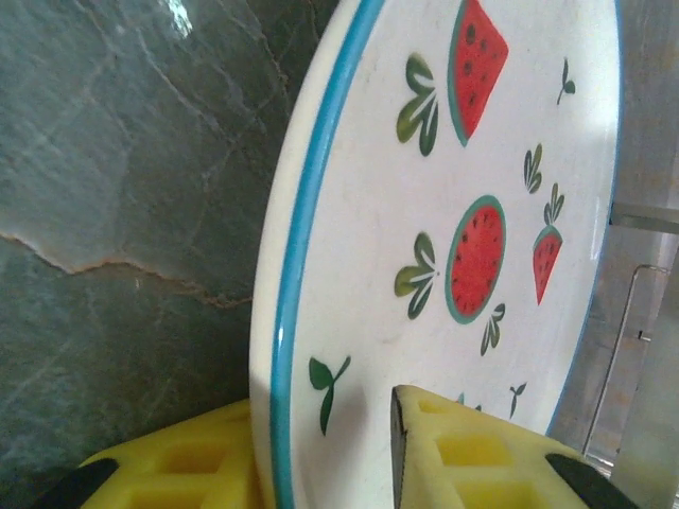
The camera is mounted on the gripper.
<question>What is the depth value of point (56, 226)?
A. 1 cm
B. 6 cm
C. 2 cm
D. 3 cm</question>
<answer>B</answer>
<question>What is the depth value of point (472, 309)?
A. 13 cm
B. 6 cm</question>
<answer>A</answer>
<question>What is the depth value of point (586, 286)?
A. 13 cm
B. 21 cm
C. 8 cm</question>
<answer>B</answer>
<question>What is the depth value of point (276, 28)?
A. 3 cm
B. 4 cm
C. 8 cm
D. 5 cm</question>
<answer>C</answer>
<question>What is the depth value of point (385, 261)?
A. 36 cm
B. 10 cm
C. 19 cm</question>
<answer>B</answer>
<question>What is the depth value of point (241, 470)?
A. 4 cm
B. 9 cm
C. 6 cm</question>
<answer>C</answer>
